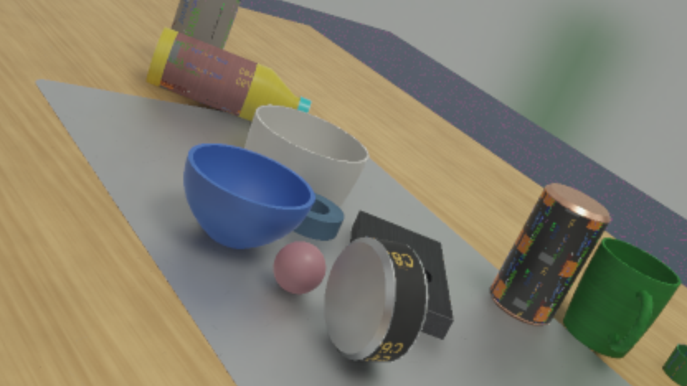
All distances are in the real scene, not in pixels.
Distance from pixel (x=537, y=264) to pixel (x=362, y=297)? 235 mm
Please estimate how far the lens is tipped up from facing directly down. 70°
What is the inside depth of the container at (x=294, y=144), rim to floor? 52 mm
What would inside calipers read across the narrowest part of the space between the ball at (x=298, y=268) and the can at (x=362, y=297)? 12 mm
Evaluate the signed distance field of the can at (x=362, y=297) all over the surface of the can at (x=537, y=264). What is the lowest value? 187 mm
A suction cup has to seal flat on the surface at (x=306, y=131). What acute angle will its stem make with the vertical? 87°
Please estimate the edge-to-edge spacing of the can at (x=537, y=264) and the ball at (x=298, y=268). 203 mm
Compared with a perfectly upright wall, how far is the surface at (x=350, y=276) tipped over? 0°
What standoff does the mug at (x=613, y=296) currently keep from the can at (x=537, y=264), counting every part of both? 10 mm
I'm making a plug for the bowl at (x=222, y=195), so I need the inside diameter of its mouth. 97 mm
